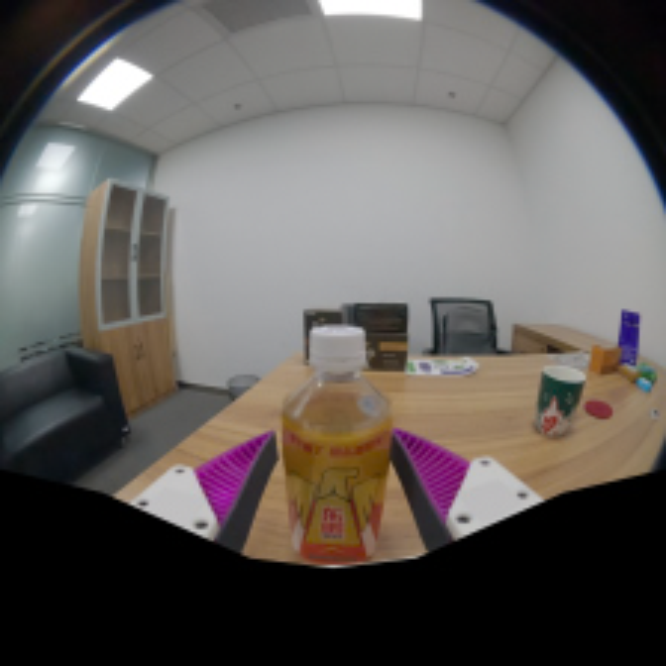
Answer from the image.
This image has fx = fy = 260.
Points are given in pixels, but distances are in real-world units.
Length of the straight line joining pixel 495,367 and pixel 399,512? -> Approximately 1.9 ft
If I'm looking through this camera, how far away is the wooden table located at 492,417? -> Approximately 1.2 ft
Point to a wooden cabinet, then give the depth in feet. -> 129,283, 4.8 ft
